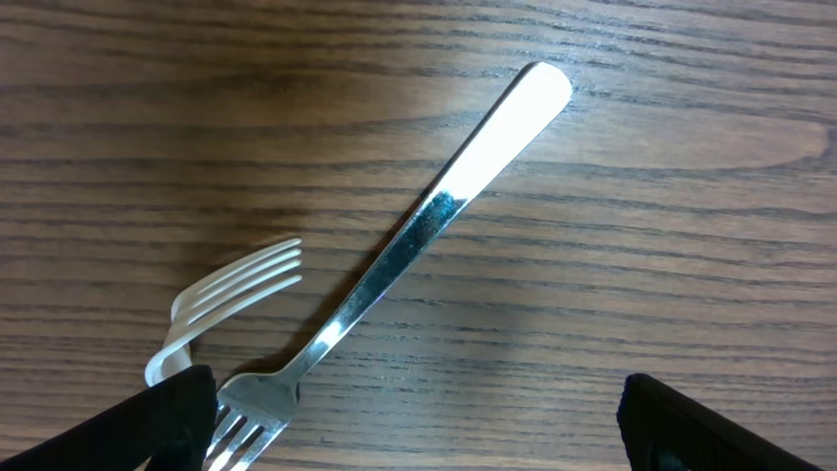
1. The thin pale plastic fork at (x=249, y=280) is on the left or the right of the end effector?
Left.
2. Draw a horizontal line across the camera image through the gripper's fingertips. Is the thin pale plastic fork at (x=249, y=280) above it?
Yes.
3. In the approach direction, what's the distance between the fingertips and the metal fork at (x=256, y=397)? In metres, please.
Approximately 0.031 metres.
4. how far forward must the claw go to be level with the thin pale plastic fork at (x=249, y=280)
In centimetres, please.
Approximately 3.7 centimetres.
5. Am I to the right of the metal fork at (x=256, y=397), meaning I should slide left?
Yes.
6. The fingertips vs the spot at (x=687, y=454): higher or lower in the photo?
Higher.
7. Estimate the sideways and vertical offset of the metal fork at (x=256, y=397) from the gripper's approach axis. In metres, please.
0.053 metres left; 0.036 metres down.
